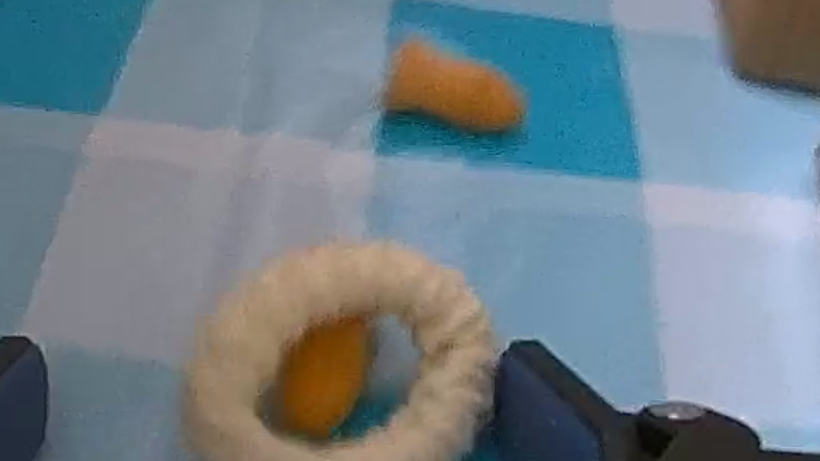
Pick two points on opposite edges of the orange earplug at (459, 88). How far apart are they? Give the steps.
True size ≈ 2.8 cm
Endpoints: (390, 71), (524, 105)
Size in pixels = √((524 − 390)² + (105 − 71)²) = 138 px
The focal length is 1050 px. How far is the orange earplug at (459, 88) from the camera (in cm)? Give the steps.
Depth = focal length × true size ÷ size in pixels = 1050 × 2.8 ÷ 138 = 21.3 cm
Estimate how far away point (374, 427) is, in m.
0.15
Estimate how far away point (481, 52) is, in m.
0.23
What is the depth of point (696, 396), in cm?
16.2
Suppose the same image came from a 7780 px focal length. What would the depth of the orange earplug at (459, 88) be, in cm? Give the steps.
Depth = focal length × true size ÷ size in pixels = 7780 × 2.8 ÷ 138 = 157.9 cm
